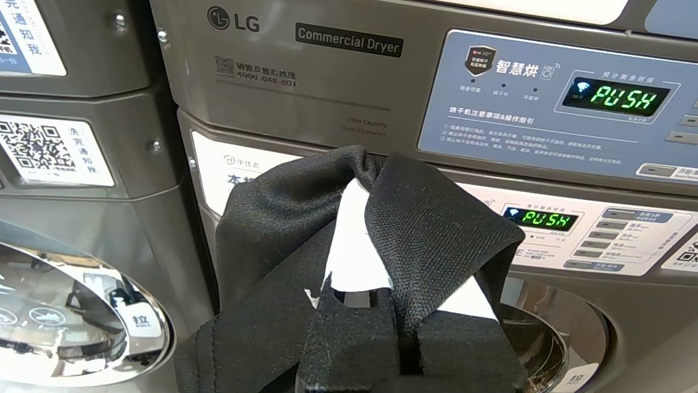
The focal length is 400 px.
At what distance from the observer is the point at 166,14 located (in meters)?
0.301

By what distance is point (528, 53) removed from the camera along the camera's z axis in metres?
0.272

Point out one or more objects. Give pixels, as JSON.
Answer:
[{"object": "black garment", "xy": [426, 226]}]

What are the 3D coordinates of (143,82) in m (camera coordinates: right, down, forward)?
(-0.193, -0.107, 0.383)

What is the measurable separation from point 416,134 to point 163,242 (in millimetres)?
374

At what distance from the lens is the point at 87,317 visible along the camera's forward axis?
67.4 centimetres

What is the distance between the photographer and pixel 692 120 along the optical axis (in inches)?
11.78

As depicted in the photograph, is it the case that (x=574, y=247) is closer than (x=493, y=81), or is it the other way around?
(x=493, y=81)

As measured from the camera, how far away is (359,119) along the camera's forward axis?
32.3 centimetres

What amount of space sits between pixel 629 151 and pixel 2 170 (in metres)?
0.596

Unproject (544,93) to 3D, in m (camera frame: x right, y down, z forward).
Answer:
(0.141, -0.074, 0.292)

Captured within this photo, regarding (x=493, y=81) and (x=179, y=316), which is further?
(x=179, y=316)

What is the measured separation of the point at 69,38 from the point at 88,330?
0.564 meters

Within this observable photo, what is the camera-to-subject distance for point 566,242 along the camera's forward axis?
410mm

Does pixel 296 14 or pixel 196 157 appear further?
pixel 196 157

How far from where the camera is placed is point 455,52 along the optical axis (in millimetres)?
276

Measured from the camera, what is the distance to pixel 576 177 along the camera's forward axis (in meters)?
0.346

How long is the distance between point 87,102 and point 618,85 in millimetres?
440
